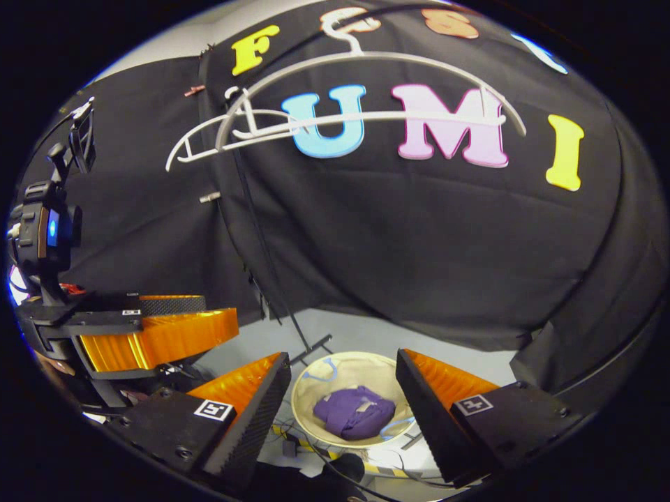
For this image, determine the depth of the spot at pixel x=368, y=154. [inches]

It's roughly 24.8 in from the lens.

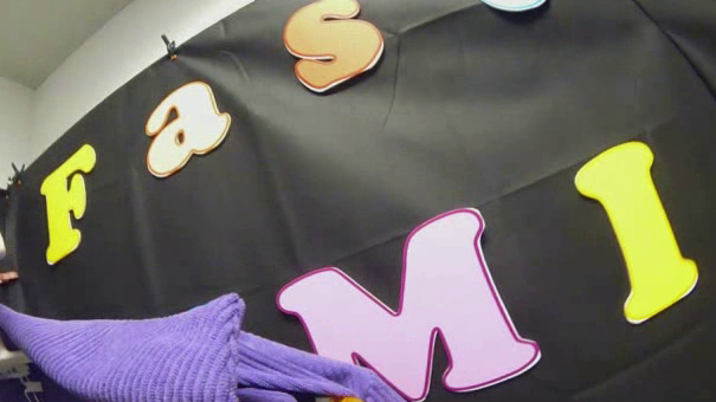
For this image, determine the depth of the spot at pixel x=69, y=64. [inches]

It's roughly 60.6 in from the lens.

